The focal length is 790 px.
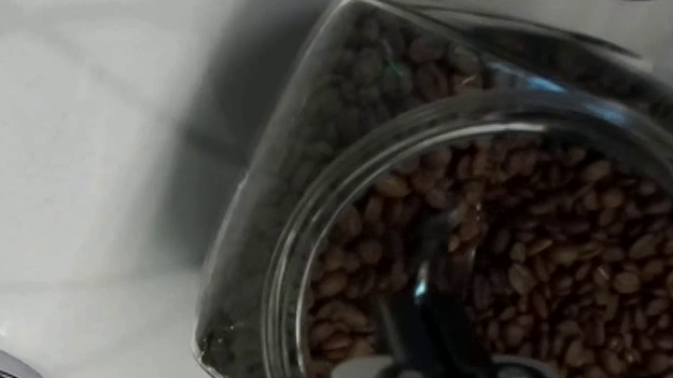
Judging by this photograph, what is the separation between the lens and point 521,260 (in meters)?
0.281

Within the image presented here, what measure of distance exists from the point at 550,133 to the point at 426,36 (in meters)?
0.048

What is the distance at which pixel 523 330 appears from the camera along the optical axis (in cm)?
28.3

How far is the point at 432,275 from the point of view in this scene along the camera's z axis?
246 millimetres

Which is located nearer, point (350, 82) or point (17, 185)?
point (350, 82)

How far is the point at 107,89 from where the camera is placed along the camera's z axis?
0.276 meters

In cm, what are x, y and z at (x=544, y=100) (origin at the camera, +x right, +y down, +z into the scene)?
(4.7, -2.0, 18.7)

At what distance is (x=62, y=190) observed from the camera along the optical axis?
0.282 m

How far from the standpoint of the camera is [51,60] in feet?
0.861

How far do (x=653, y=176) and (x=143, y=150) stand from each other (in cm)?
17.9

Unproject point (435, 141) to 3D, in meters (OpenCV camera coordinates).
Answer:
(0.024, -0.011, 0.194)

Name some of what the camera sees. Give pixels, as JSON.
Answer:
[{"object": "thin silver spoon", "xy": [424, 280]}]

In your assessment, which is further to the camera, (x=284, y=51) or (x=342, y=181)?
(x=284, y=51)

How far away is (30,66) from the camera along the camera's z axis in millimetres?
260

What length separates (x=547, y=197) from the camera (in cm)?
27.8

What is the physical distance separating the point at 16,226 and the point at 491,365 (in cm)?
20.4

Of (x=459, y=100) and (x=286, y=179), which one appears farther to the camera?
(x=286, y=179)

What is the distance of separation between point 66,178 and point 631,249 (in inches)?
7.99
